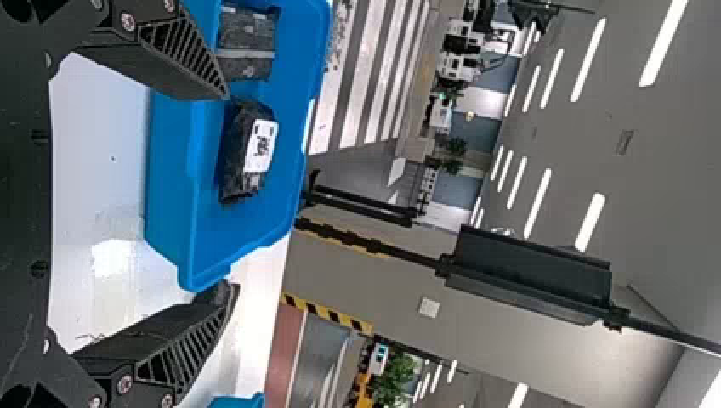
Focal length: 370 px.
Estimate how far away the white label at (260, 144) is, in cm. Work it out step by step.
True span ~ 6.7 cm
Edge pixels: (255, 172), (266, 121)
Span in pixels = sqrt((266 - 255)**2 + (172 - 121)**2) = 52 px
Depth = focal length * true span / span in pixels = 370 * 6.7 / 52 = 47.7 cm
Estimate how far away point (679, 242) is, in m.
2.60
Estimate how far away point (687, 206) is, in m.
2.64
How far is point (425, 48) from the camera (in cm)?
679.6
